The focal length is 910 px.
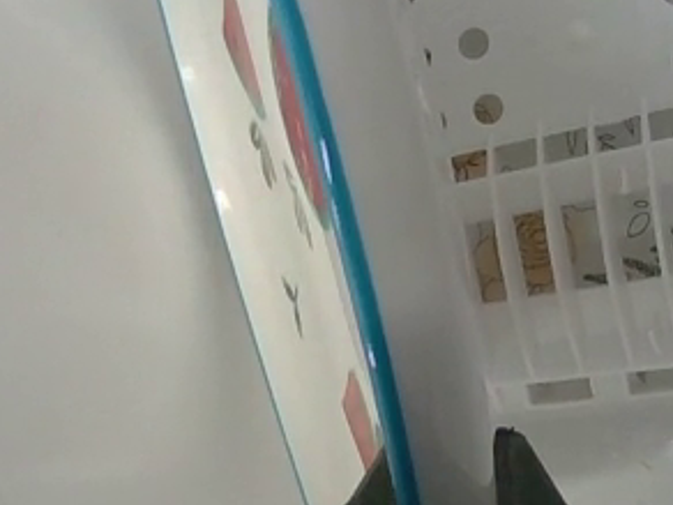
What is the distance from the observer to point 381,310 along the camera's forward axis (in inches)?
3.63

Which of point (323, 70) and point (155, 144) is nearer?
point (323, 70)

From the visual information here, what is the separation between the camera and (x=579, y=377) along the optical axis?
0.850ft

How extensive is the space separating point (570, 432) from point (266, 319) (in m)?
0.098

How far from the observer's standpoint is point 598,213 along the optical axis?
0.796 ft

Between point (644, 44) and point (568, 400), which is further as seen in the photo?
point (568, 400)

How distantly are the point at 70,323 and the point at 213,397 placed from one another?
4.7 cm

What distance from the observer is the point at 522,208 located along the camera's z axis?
25.3 centimetres

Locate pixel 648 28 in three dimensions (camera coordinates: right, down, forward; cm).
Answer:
(7.9, -5.6, 22.5)

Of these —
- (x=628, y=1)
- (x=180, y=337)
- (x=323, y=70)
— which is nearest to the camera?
(x=323, y=70)

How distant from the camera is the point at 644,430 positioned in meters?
0.259

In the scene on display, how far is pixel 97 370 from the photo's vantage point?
0.264m

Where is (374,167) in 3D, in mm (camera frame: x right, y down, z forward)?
(4, -8, 91)

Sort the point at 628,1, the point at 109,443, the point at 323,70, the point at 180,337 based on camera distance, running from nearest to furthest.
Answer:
the point at 323,70 → the point at 628,1 → the point at 109,443 → the point at 180,337

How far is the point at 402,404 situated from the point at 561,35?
6.62 inches

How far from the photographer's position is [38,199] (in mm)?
266

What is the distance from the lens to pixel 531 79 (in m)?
0.244

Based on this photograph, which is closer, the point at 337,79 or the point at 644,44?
the point at 337,79

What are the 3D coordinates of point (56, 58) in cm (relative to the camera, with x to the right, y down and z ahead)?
(-8.0, -5.5, 28.2)

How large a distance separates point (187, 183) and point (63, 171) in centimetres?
3.8

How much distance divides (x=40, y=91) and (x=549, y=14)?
145 mm

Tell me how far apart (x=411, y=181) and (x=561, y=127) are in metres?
0.161

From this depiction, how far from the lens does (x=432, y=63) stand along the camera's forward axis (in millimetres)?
257
